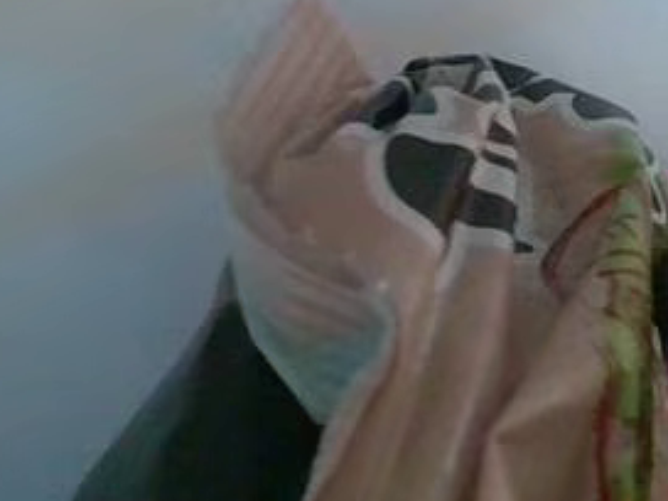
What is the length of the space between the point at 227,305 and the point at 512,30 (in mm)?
49

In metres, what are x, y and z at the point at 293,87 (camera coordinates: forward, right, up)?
(0.095, -0.004, 0.015)

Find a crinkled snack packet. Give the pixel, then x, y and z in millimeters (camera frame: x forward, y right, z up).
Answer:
(472, 320), at (69, 10, -5)

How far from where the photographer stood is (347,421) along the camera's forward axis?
2.49 inches

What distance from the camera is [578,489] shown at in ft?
0.220

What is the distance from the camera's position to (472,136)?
8.3 centimetres

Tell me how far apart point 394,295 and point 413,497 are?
0.51 inches

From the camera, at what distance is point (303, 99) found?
9.5 centimetres

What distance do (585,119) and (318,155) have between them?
26mm

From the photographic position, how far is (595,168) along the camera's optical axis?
0.279 ft

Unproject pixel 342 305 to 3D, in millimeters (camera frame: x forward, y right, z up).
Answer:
(66, 1, -4)

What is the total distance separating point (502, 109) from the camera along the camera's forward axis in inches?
3.51

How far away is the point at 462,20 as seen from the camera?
0.339ft

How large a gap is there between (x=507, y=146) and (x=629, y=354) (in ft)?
0.072

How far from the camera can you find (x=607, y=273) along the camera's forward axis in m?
0.076
